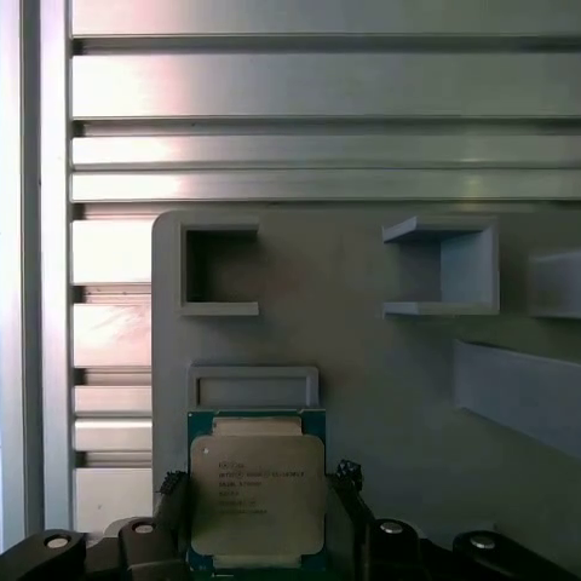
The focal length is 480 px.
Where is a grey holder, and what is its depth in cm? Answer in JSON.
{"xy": [448, 253], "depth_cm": 21.5}
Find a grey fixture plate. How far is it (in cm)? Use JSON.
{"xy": [444, 469], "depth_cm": 22.5}
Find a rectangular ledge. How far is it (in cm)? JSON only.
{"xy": [558, 402], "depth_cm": 15.7}
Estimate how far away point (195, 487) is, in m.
0.154
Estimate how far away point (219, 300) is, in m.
0.224
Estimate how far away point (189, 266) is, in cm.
19.6
